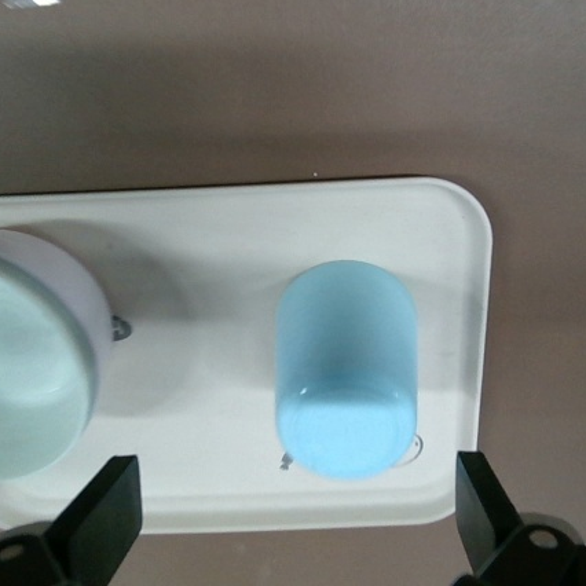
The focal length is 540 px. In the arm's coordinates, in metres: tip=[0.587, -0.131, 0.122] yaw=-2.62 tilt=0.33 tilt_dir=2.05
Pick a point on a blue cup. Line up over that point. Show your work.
Blue cup: at (347, 383)
Going straight down, the gripper lands at: (309, 366)
Offset right in the image ≈ 0.014 m
Offset up in the image ≈ -0.001 m
Image right, in the arm's axes = (cos(yaw), sin(yaw)) = (cos(-2.62), sin(-2.62)) = (-0.867, -0.498)
Image up, in the arm's axes = (-sin(yaw), cos(yaw)) = (0.498, -0.867)
Move = offset right × image right + offset up × image up = 0.014 × (-0.867, -0.498) + (-0.001) × (0.498, -0.867) = (-0.013, -0.006) m
Target = tip + move = (0.587, -0.131) + (-0.013, -0.006) = (0.574, -0.137) m
Length of the move = √((-0.013)² + (-0.006)²) = 0.014 m
Lined up to begin with (within 0.02 m)? 0.014 < 0.02, so yes
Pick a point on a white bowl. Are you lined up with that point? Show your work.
White bowl: at (2, 332)
Going straight down, the gripper lands at: (309, 366)
Offset right in the image ≈ -0.164 m
Offset up in the image ≈ -0.018 m, ignoring height (the point only appears above the landing spot because of the viewpoint)
Image right, in the arm's axes = (cos(yaw), sin(yaw)) = (cos(-2.62), sin(-2.62)) = (-0.867, -0.498)
Image up, in the arm's axes = (-sin(yaw), cos(yaw)) = (0.498, -0.867)
Move = offset right × image right + offset up × image up = -0.164 × (-0.867, -0.498) + (-0.018) × (0.498, -0.867) = (0.133, 0.097) m
Target = tip + move = (0.587, -0.131) + (0.133, 0.097) = (0.720, -0.034) m
Length of the move = √(0.133² + 0.097²) = 0.165 m
Lined up (within 0.02 m)? 0.165 ≥ 0.02, so no
